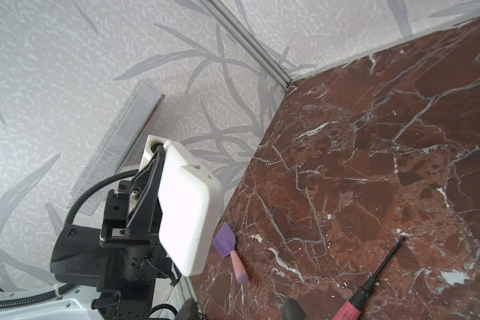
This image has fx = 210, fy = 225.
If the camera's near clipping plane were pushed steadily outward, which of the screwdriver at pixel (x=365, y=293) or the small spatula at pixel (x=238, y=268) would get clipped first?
the screwdriver
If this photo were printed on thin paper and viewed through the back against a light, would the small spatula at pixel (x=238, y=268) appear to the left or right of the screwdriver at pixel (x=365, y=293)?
right
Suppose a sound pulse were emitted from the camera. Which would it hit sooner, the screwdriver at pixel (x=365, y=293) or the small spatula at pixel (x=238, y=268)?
the screwdriver
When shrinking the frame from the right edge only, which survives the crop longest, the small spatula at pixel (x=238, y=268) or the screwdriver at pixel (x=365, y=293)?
the small spatula
